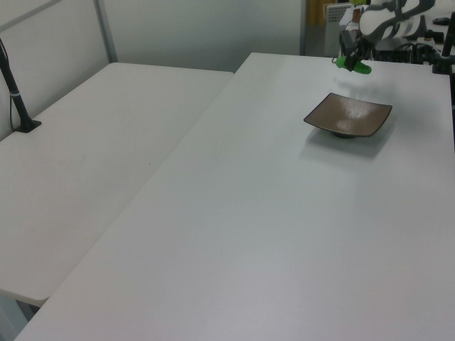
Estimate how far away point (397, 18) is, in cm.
116.0
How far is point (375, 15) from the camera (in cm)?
121.6
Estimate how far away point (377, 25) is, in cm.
121.8
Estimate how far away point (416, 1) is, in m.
1.099
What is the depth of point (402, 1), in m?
1.136
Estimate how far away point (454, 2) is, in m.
1.052
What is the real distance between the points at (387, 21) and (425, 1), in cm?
12.1
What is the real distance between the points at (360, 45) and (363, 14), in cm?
19.3
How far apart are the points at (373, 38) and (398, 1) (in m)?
0.128
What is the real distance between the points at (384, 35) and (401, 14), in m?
0.103
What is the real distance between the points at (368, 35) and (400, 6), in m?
0.131
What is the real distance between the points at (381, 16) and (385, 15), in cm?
1.5
